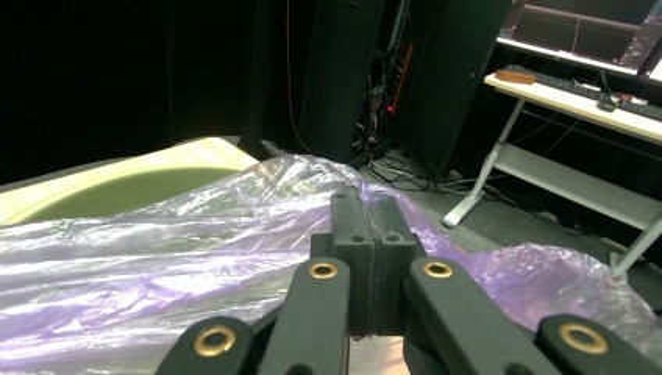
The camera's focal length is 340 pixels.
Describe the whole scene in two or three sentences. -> A black gripper with brass-coloured rings at its joints is held over crinkled, see-through plastic with a purple tint. Behind it are dark surroundings, a tall black cabinet with cables and a small red light, and a pale desk with a keyboard and screens. A pale yellow and green surface shows at the left.
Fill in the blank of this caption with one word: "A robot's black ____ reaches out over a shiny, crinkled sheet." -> Gripper
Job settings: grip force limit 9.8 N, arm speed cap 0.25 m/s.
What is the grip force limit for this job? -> 9.8 N
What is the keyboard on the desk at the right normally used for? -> It is normally used for typing text and commands into a computer.
Distance of the bag at column 155, row 266 from the lens? No need to be exact. Answer in a sentence. -> It's 16 cm away.
